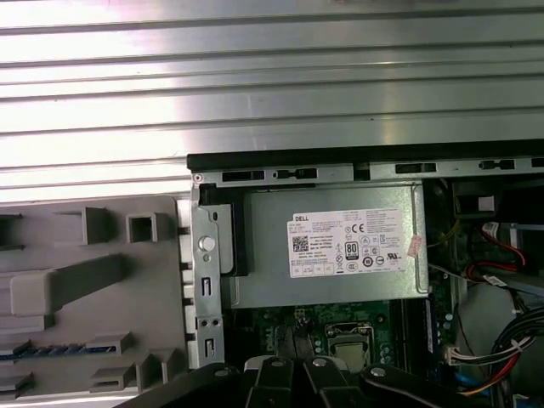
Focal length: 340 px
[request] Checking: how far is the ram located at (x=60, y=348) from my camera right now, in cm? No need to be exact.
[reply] Somewhere near 36cm.
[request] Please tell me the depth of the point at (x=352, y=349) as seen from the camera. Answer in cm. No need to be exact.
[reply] I'd say 36cm.
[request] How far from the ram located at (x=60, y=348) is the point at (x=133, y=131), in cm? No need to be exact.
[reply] ~25cm
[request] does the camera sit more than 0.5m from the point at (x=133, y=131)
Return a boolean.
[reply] False
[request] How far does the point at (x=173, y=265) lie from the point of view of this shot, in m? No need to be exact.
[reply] Somewhere near 0.37m.
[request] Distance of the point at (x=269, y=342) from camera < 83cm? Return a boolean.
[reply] True
